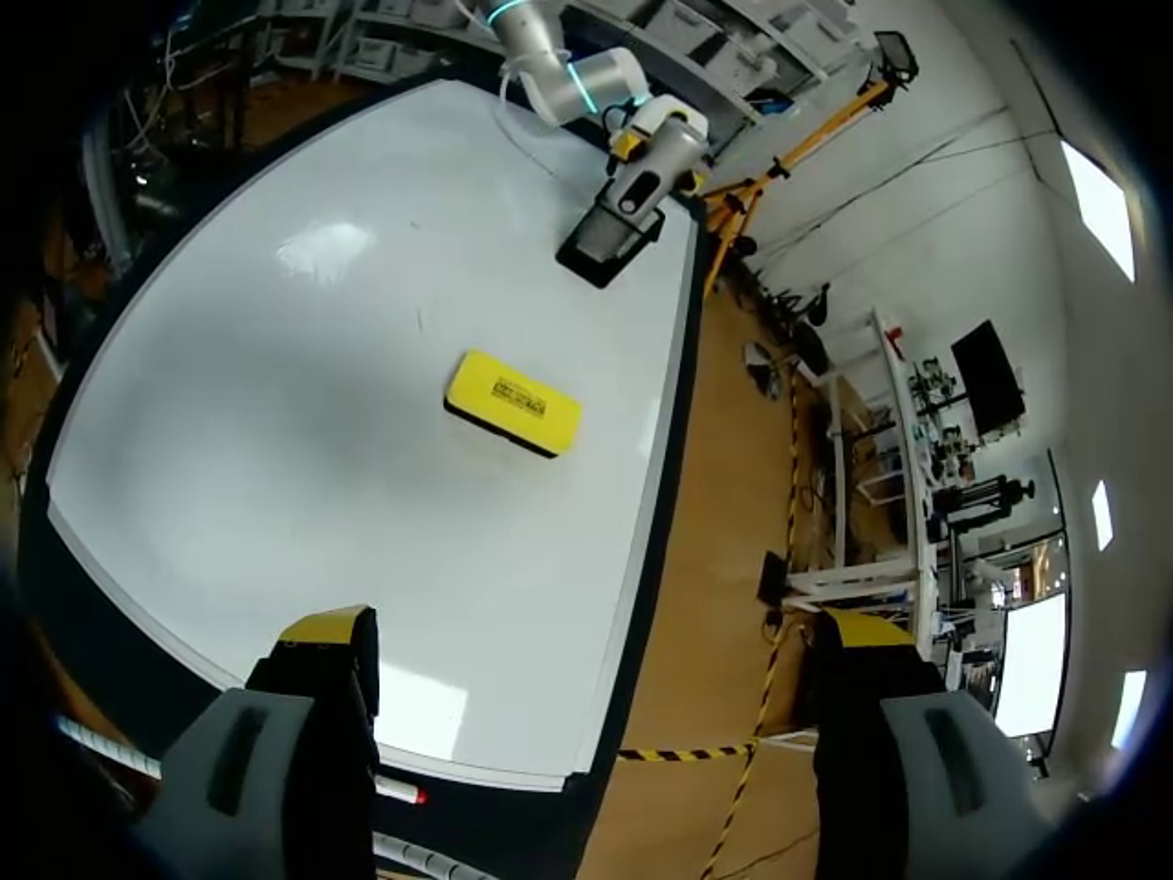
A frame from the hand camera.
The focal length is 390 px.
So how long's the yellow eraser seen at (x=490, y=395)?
Approximately 109 mm.
